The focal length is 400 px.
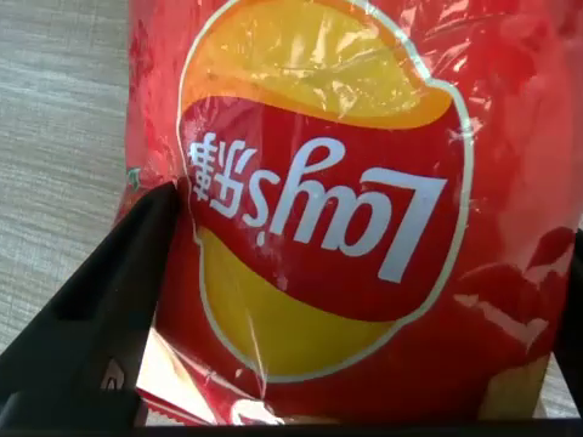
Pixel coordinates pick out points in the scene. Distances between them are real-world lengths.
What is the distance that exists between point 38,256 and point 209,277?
13.7cm

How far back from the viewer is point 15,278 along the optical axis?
190 mm

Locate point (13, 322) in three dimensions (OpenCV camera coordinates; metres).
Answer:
(-0.131, 0.049, 0.190)

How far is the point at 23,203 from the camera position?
0.621 feet

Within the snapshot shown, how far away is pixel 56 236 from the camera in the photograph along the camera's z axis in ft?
0.602

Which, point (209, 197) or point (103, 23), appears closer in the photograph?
point (209, 197)

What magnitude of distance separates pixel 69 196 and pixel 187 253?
115 millimetres

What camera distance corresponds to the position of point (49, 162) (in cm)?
18.5

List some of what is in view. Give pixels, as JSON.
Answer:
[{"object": "chips bag", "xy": [328, 208]}]

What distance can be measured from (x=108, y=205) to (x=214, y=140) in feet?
0.357

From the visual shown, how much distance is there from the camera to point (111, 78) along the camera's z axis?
177 millimetres

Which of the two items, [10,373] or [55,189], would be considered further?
[55,189]

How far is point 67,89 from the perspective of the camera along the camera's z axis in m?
0.183

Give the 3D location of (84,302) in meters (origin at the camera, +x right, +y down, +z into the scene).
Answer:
(-0.041, 0.017, 0.079)

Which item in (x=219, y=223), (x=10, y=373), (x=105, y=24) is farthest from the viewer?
(x=105, y=24)

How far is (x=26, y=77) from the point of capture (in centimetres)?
19.0

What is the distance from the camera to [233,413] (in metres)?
0.091

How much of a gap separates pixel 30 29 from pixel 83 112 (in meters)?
0.052
